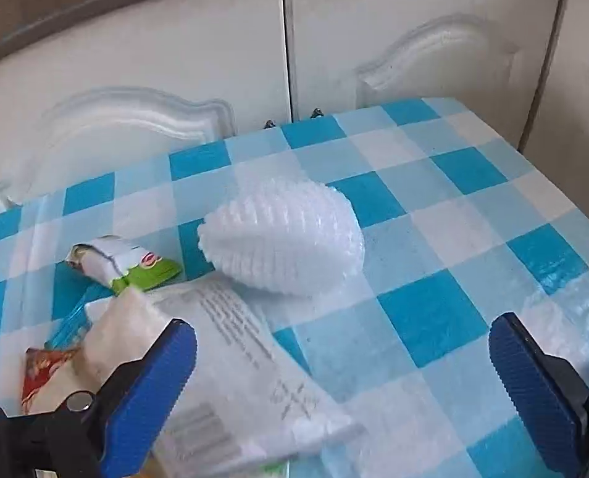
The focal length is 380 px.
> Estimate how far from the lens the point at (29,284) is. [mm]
About 256 mm
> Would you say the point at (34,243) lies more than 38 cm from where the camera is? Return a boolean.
False
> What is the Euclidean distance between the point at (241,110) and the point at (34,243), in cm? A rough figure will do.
About 24 cm
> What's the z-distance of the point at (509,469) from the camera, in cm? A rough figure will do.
About 15 cm
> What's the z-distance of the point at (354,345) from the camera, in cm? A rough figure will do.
About 22 cm
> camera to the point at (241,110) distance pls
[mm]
About 356 mm
